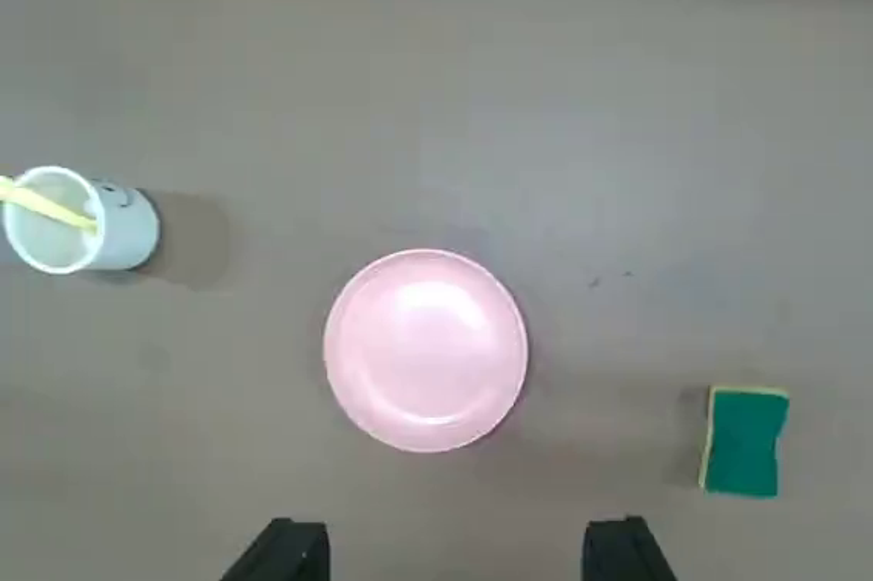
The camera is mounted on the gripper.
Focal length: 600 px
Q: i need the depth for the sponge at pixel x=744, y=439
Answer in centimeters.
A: Roughly 55.5 centimeters.
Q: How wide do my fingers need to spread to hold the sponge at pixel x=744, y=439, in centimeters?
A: About 6.7 centimeters, judging by the image.
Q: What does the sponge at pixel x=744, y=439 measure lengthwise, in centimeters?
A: Estimated 10.4 centimeters.
